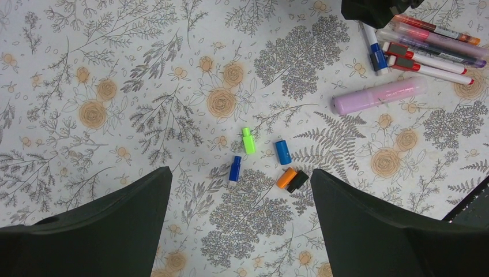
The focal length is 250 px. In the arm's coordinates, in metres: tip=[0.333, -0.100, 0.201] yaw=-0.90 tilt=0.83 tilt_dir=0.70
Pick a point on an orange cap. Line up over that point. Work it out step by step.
Orange cap: at (289, 174)
Spot straight below the gripper: (248, 149)
Gap right in the picture ≈ 0.056 m
Gap up in the picture ≈ -0.034 m
Picture right, in the arm's axes = (cos(yaw), sin(yaw)) = (cos(-0.90), sin(-0.90)) = (0.622, -0.783)
Picture up, in the arm's axes = (-sin(yaw), cos(yaw)) = (0.783, 0.622)
Move = gap right × picture right + gap up × picture up = 0.056 × (0.622, -0.783) + (-0.034) × (0.783, 0.622) = (0.008, -0.065) m
Target = tip + move = (0.333, -0.100) + (0.008, -0.065) = (0.341, -0.165) m
Distance to move = √(0.008² + (-0.065)²) = 0.065 m
Lined up to begin with (within 0.02 m)? 0.065 ≥ 0.02, so no
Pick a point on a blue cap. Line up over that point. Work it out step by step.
Blue cap: at (281, 144)
Spot straight below the gripper: (248, 149)
Gap right in the picture ≈ 0.043 m
Gap up in the picture ≈ 0.007 m
Picture right, in the arm's axes = (cos(yaw), sin(yaw)) = (cos(-0.90), sin(-0.90)) = (0.622, -0.783)
Picture up, in the arm's axes = (-sin(yaw), cos(yaw)) = (0.783, 0.622)
Move = gap right × picture right + gap up × picture up = 0.043 × (0.622, -0.783) + 0.007 × (0.783, 0.622) = (0.032, -0.029) m
Target = tip + move = (0.333, -0.100) + (0.032, -0.029) = (0.365, -0.129) m
Distance to move = √(0.032² + (-0.029)²) = 0.043 m
Lined up to begin with (within 0.02 m)? 0.043 ≥ 0.02, so no
